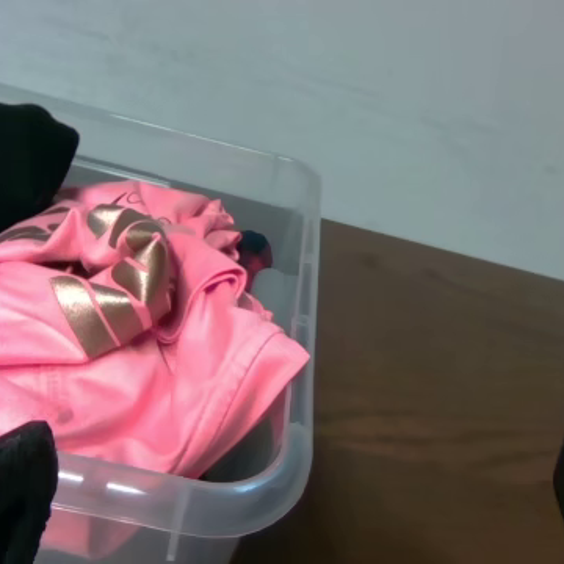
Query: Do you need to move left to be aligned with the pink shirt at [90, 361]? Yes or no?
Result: yes
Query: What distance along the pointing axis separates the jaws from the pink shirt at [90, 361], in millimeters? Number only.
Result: 60
